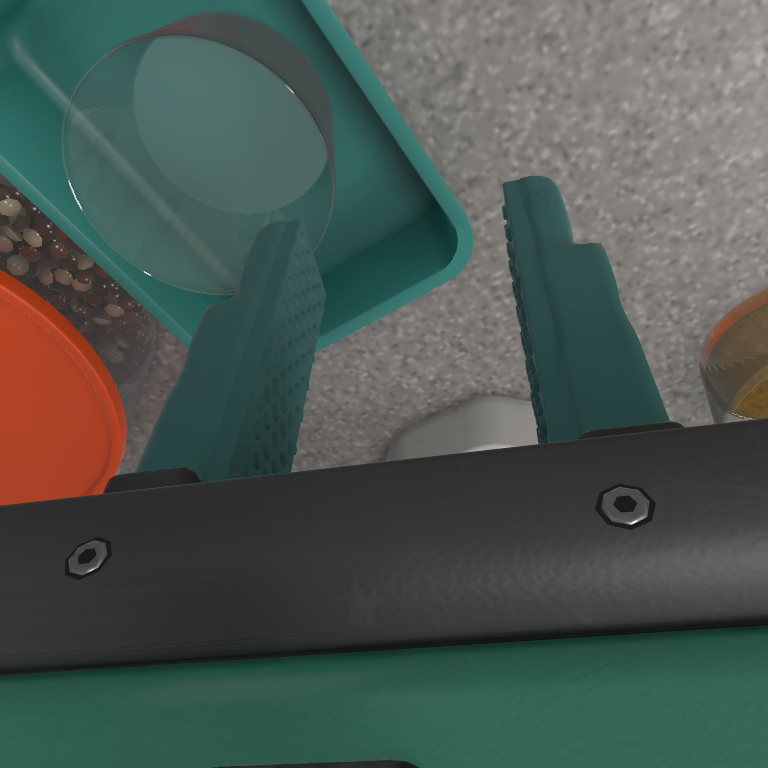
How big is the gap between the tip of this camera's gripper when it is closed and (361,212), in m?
0.22

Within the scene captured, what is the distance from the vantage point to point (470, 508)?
0.06 meters

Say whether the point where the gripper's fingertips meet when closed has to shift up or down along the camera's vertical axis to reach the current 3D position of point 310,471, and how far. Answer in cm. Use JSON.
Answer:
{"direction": "down", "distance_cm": 3.9}

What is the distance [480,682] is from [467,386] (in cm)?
39.5

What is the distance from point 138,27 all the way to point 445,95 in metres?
0.14

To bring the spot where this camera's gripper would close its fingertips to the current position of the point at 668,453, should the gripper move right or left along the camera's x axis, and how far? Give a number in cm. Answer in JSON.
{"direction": "right", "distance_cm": 2.0}

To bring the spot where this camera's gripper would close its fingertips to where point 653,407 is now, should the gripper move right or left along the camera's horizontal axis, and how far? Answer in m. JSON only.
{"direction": "right", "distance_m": 0.027}

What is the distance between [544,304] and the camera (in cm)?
10.5

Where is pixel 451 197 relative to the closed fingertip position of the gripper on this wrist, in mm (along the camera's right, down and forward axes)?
(24, -50, 150)

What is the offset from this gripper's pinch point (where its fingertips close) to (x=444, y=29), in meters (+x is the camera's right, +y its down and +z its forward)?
(0.021, -0.126, 0.157)

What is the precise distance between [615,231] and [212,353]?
0.995ft

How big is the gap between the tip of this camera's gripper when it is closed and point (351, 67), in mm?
149

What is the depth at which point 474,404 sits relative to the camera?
44.1cm

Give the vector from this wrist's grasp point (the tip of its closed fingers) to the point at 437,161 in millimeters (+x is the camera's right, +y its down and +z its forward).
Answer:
(21, -80, 197)

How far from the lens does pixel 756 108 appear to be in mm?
322

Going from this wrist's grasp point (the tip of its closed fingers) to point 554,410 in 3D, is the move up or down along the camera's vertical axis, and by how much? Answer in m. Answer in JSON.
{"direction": "down", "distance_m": 0.034}

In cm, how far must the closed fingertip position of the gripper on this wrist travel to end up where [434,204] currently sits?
21.1

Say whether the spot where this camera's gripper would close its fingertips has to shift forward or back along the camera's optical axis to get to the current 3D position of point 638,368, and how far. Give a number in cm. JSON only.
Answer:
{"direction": "back", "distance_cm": 6.0}

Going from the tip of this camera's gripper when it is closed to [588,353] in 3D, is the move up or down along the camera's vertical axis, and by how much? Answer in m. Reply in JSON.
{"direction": "down", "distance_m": 0.026}

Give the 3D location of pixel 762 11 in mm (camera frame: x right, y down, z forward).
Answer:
(161, -159, 296)
